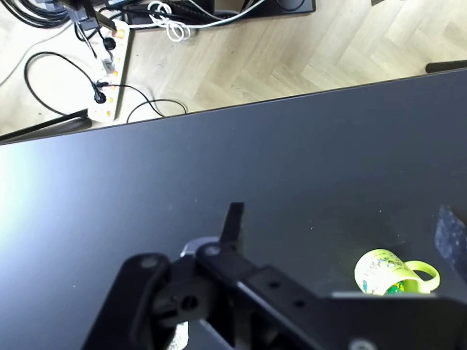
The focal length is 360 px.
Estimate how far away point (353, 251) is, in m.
0.615
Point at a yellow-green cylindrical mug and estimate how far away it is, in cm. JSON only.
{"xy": [377, 271], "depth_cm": 56.7}
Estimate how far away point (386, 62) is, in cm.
133.5
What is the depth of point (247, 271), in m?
0.100
